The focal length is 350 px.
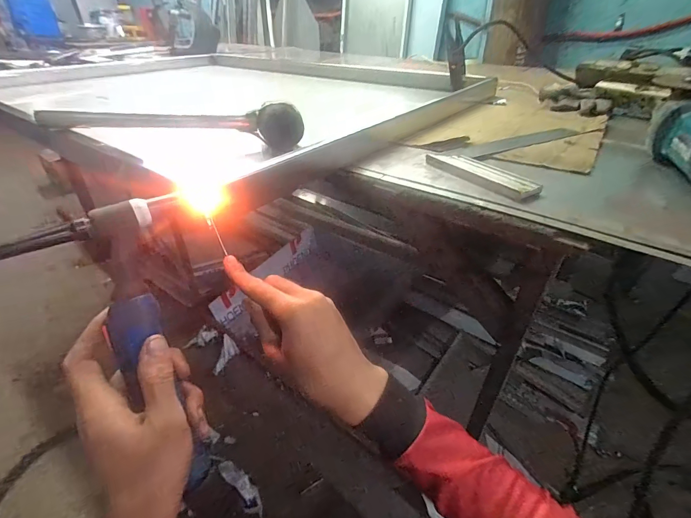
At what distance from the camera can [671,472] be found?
0.865 m

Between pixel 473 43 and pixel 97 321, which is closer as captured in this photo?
pixel 97 321

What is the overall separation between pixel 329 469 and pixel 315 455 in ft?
0.160

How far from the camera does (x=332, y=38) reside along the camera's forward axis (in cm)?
228.9

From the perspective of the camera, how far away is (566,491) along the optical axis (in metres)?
0.898

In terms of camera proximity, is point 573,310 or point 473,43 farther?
point 473,43

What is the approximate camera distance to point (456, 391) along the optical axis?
3.474 feet

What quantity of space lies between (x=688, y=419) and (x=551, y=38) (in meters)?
1.693

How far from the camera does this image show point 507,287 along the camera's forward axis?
1.491ft

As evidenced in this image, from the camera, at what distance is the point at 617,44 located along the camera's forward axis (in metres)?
1.483

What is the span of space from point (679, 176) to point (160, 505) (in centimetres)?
60.4

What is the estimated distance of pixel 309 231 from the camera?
154.4 centimetres

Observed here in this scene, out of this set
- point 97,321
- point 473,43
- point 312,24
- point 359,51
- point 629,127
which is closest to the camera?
point 97,321

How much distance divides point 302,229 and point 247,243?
0.834ft

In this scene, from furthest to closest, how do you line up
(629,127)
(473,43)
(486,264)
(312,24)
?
(312,24), (473,43), (629,127), (486,264)

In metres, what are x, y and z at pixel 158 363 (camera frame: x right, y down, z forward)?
(-0.135, 0.075, 0.255)

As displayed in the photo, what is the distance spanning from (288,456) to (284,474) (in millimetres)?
41

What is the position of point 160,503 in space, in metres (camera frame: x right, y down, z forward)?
(-0.121, 0.160, 0.230)

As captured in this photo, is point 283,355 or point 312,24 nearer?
point 283,355

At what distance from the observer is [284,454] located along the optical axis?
92.7cm

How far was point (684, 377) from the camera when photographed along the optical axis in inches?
40.55

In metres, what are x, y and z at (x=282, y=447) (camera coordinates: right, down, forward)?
(-0.170, 0.504, 0.941)

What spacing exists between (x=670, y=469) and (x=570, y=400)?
0.796 feet
